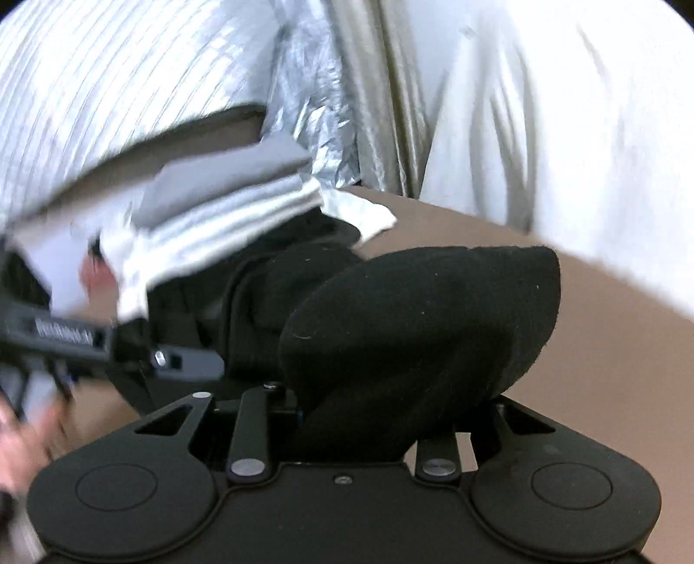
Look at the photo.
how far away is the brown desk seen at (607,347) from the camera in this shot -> 0.283 metres
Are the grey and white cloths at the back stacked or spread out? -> They are stacked in a pile.
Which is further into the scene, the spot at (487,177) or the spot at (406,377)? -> the spot at (487,177)
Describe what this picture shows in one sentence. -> A black gripper holds a piece of black fabric above a brown surface, with a stack of cloth items, another gripper and shiny silver and white sheeting behind it.
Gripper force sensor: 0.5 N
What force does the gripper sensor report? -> 0.5 N
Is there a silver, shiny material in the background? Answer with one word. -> Yes
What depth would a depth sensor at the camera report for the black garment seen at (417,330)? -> 0.065 metres
